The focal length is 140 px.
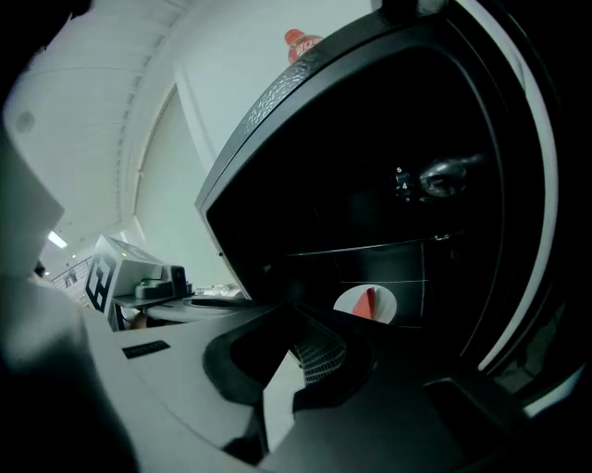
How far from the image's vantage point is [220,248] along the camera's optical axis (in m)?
0.25

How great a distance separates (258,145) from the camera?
0.11m

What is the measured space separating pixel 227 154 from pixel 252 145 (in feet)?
0.15

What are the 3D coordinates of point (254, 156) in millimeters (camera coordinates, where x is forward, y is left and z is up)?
(122, 39, 79)

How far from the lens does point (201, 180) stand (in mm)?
832

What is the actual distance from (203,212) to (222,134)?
608 mm

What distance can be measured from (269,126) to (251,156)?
36 mm

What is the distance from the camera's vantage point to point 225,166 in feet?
0.49

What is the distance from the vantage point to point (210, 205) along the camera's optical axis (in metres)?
0.21

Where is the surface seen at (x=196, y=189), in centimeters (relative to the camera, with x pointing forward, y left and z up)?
(88.6, 73.1, 35.3)

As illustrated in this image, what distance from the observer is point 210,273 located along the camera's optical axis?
1.31 m

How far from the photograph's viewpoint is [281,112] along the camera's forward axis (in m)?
0.09

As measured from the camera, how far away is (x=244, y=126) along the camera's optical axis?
0.356 ft

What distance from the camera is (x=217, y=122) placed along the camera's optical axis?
546 mm

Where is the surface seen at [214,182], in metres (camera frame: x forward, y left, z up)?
(0.175, 0.115, 0.078)
